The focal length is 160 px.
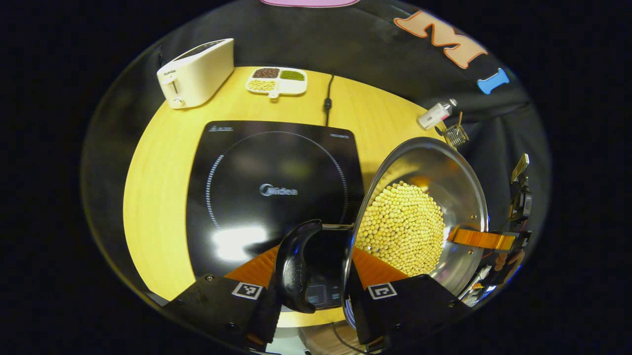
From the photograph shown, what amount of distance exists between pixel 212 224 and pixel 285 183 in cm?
12.2

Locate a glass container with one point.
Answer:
[457,134]

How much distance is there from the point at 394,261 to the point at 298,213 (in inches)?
5.60

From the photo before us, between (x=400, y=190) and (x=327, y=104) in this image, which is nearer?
(x=400, y=190)

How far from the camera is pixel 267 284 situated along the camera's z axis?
7.0 cm

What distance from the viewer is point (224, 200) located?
0.182 m

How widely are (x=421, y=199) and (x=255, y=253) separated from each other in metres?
0.242

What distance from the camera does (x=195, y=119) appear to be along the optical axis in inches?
9.58

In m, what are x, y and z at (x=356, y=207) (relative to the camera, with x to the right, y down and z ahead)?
(0.062, 0.049, 0.234)

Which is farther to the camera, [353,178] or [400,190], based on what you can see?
[353,178]

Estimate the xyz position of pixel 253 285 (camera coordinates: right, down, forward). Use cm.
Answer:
(-3.4, 6.5, 6.2)

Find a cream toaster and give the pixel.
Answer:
(195, 74)

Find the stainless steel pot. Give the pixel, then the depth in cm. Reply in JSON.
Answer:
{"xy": [425, 177], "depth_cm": 19.1}

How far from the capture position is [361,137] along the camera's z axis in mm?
351

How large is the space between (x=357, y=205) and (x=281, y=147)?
0.153 m

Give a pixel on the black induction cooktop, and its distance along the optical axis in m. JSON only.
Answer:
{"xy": [269, 192], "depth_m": 0.202}

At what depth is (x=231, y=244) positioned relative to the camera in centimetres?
16.6

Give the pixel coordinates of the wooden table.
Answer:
[158, 187]

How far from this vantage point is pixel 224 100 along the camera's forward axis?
280 millimetres

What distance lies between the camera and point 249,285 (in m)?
0.061

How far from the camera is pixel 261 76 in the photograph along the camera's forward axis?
1.049 feet

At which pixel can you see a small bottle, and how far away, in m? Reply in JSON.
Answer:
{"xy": [435, 115], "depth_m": 0.371}

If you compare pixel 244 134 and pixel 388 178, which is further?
pixel 244 134
